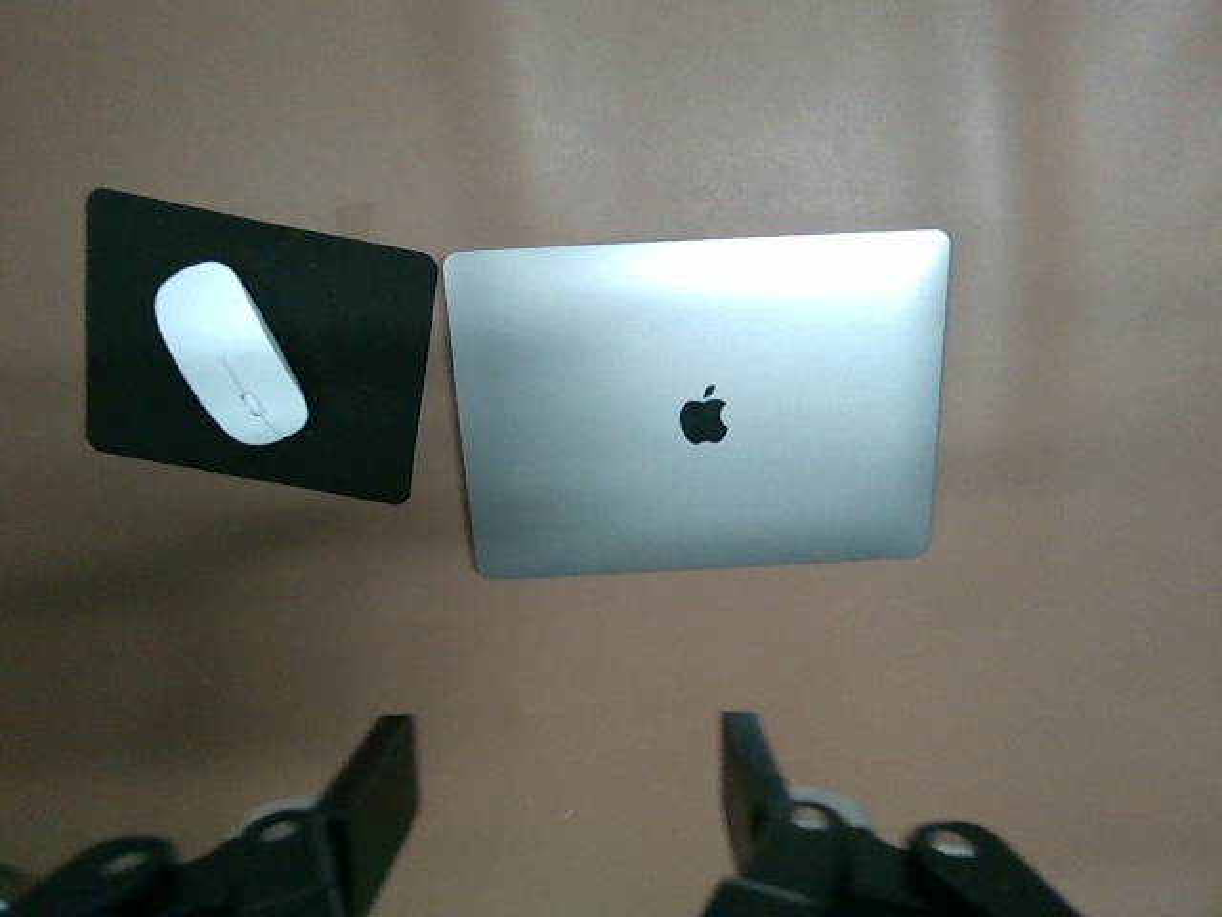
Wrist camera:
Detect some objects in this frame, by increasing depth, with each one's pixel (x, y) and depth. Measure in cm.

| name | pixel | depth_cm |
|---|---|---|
| white computer mouse | [214, 333] | 43.1 |
| black mouse pad | [352, 319] | 44.9 |
| silver laptop | [625, 407] | 46.3 |

